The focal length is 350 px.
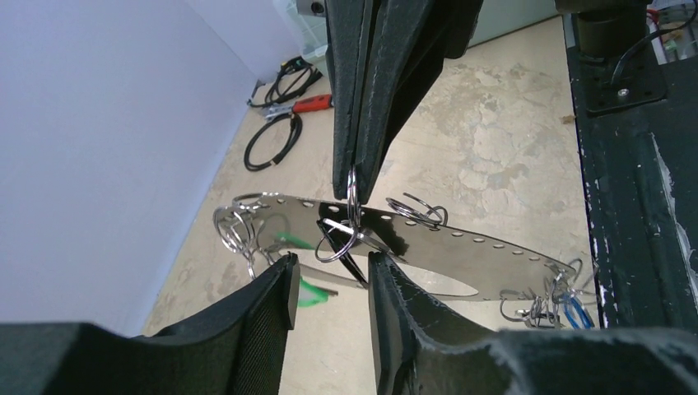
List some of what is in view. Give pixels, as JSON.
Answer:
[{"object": "blue-tagged key", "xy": [575, 311]}, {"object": "large thin silver keyring hoop", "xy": [352, 216]}, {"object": "green-tagged key", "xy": [310, 292]}]

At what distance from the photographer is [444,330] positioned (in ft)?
0.241

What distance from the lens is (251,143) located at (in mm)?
794

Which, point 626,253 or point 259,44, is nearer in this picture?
point 626,253

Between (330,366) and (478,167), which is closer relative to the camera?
(330,366)

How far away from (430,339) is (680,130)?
0.414 metres

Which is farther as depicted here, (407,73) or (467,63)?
(467,63)

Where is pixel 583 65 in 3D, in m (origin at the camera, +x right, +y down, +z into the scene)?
(0.278, -0.164, 0.423)

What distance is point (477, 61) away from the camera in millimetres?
551

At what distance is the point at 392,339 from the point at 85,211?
72.0 cm

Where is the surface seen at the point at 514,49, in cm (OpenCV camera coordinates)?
(23.9, -22.5, 52.2)

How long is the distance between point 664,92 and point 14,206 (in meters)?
0.875

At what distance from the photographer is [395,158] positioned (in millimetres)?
532

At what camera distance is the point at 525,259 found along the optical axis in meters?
0.166

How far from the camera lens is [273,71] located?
3.184 feet

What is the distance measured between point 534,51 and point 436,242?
465 mm

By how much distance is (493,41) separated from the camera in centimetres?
55.6

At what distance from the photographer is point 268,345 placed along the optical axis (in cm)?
9.5
